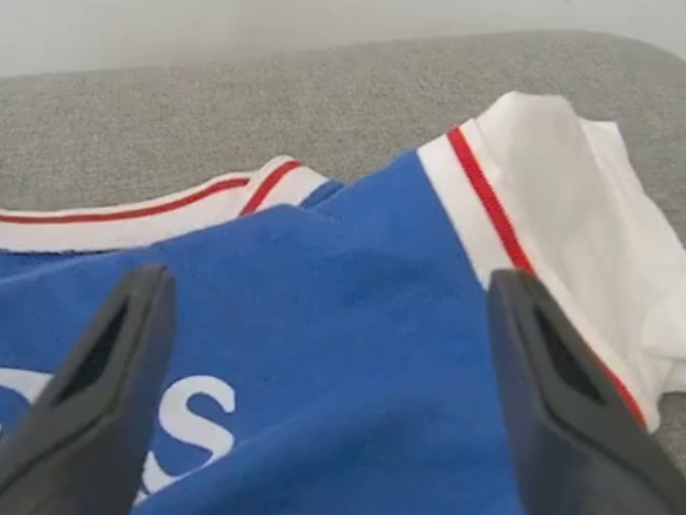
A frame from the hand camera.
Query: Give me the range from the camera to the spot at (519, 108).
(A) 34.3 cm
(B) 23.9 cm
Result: B
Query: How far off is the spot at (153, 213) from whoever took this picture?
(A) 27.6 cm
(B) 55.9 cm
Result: A
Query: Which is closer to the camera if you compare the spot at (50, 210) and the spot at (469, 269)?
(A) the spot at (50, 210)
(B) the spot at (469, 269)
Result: B
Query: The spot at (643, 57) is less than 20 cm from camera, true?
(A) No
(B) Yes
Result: A
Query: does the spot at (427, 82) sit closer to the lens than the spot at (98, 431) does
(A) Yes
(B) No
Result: B
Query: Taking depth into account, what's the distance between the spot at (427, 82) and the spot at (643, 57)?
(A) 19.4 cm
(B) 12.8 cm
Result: B
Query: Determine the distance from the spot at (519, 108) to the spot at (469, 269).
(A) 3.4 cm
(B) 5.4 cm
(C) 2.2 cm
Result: B
